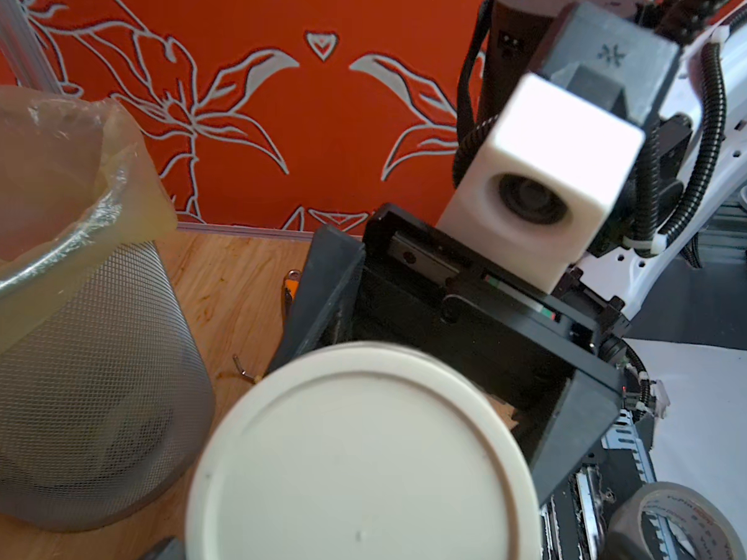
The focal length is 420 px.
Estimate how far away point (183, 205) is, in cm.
79.4
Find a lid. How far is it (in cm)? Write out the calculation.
Location: (363, 508)
Edge pixels: (187, 522), (538, 522)
Span in pixels = 538 - 187 = 351 px
Actual span ≈ 7.0 cm
Distance = focal length · actual span / span in pixels = 420 · 7.0 / 351 = 8.4 cm
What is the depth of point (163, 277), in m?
0.365
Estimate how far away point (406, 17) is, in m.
0.544
